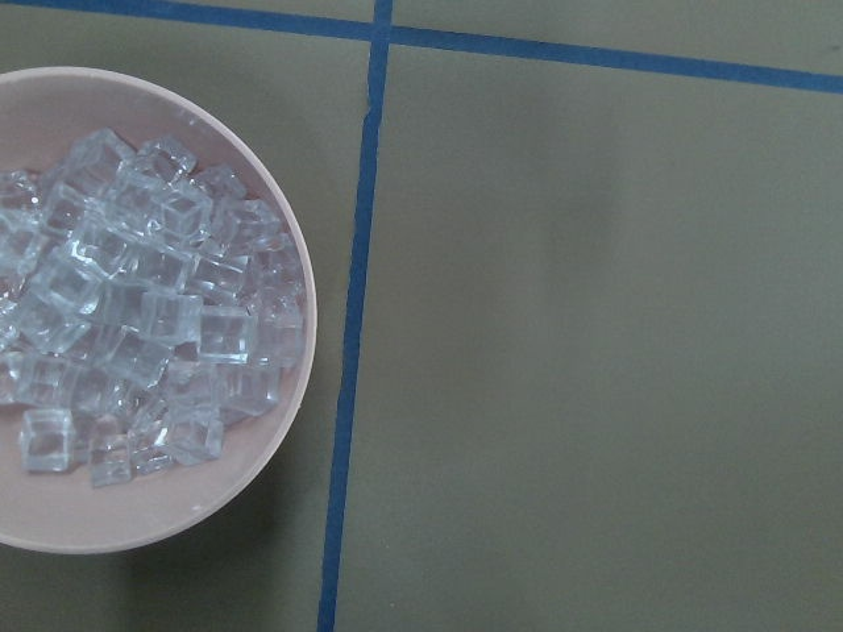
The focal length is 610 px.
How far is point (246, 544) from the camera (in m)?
0.359
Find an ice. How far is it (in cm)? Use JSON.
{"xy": [48, 435], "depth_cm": 30.4}
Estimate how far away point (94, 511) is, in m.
0.288
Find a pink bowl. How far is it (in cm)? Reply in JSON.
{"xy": [50, 105], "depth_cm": 26.7}
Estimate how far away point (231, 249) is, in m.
0.295
